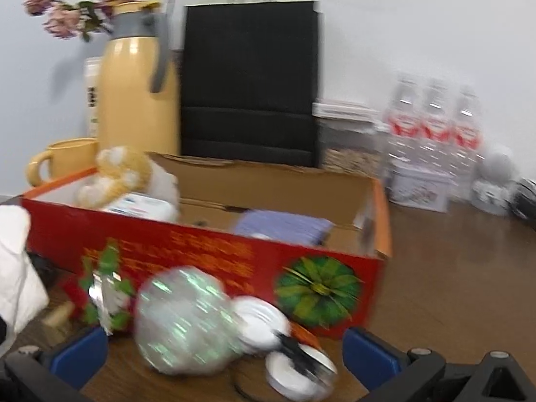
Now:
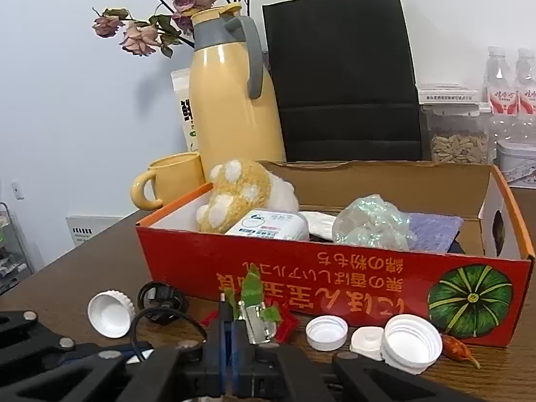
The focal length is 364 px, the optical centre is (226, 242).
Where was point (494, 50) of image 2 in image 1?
[405, 77]
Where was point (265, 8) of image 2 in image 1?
[188, 8]
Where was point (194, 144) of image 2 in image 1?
[95, 130]
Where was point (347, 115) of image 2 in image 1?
[245, 119]
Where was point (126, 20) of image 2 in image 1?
[56, 1]
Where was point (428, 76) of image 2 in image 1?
[334, 93]
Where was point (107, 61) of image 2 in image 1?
[30, 40]
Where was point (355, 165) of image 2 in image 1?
[239, 165]
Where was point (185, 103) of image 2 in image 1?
[92, 90]
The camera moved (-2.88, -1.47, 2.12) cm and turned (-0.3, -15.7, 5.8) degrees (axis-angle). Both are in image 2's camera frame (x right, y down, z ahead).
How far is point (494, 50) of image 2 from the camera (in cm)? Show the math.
Match in image 1: (405, 77)
Lens distortion: too large to triangulate
Estimated depth ≈ 43.3 cm
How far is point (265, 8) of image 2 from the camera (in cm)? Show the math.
Match in image 1: (188, 8)
Lens distortion: too large to triangulate
Estimated depth ≈ 55.5 cm
